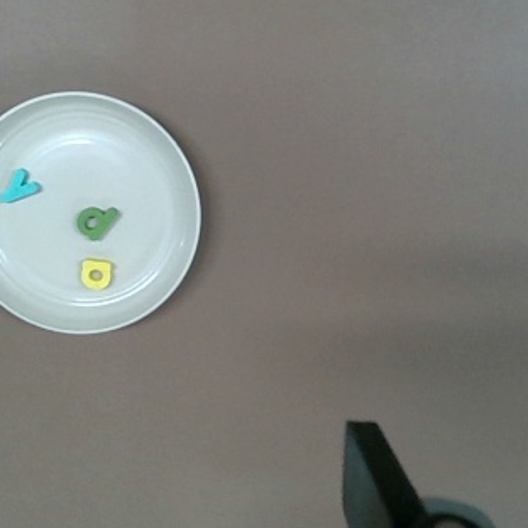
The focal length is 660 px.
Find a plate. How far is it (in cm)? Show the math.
Position in the image: (78, 195)
Opposite edges: (78, 92), (78, 332)
Apparent size = 332 - 92 = 240 px
Actual size ~ 19.8 cm
Distance = focal length * actual size / apparent size = 660 * 19.8 / 240 = 54.5 cm
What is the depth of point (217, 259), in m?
0.555
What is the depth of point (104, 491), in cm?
58.7
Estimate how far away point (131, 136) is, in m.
0.533
